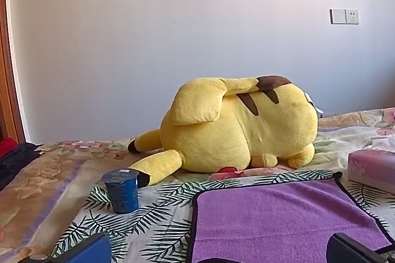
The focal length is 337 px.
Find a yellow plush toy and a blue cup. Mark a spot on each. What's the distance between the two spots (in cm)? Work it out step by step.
Yellow plush toy: pixel (236, 130), depth ≈ 76.5 cm
Blue cup: pixel (121, 191), depth ≈ 55.9 cm
Offset across the image ≈ 23.9 cm
Depth offset = 76.5 - 55.9 = 20.6 cm
Distance = √(offset across the image² + depth offset²) = √(23.9² + 20.6²) = 31.6 cm
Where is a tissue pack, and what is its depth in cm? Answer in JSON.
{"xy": [389, 170], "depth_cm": 55.2}
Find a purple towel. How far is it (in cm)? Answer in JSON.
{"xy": [277, 224], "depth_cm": 49.4}
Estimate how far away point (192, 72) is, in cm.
172.5
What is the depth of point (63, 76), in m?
1.702
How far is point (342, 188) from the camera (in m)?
0.594
